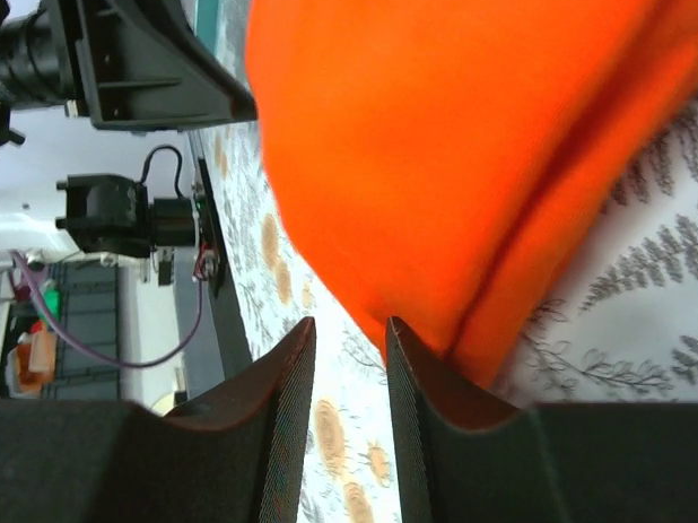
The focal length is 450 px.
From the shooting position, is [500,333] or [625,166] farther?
[500,333]

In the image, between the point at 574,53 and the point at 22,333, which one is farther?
the point at 22,333

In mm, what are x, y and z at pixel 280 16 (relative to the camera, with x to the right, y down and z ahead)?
(-27, -96, 175)

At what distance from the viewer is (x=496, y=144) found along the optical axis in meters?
0.097

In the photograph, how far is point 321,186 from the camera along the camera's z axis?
15.0 cm

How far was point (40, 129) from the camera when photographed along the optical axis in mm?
690

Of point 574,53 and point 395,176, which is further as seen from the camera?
point 395,176

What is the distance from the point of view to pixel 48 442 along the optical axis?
32 millimetres

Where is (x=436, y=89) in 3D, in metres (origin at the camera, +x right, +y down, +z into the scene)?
(0.021, -0.041, 0.107)

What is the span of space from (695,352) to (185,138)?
76.4 centimetres

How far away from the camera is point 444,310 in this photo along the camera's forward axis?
0.383 feet

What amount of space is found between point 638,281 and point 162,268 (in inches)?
45.60

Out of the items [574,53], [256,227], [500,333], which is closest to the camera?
[574,53]

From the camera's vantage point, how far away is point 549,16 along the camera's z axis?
8.4cm

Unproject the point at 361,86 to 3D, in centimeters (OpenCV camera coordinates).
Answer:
(0.4, -5.1, 12.8)

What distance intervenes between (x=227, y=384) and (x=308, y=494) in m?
0.214

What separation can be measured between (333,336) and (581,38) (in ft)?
0.572

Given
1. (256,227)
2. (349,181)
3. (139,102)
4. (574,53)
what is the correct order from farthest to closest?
(256,227)
(139,102)
(349,181)
(574,53)

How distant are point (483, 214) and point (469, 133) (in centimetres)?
1.9

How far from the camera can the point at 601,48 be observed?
0.079 m

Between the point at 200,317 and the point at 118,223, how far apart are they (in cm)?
20.1

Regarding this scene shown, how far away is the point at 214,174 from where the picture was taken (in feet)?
1.693

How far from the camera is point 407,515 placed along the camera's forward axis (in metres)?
0.087
